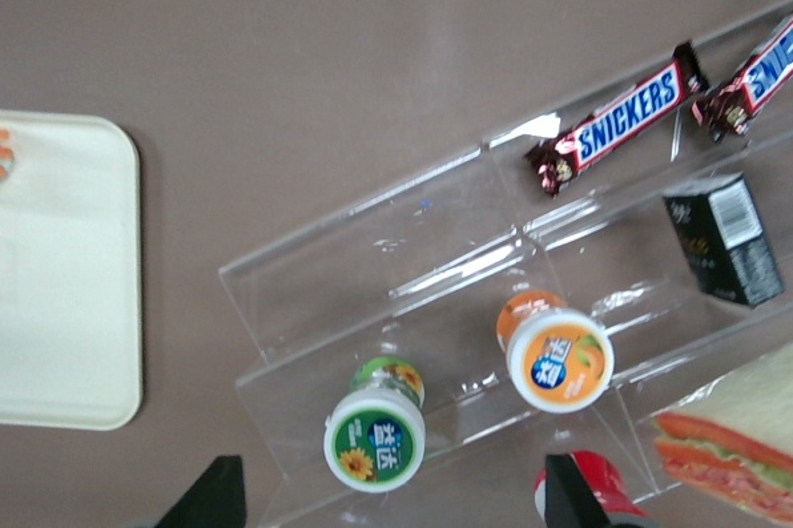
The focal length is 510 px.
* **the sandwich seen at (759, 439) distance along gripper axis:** 7.2 cm
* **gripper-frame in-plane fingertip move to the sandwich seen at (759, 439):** 15.7 cm to the right, 2.6 cm down
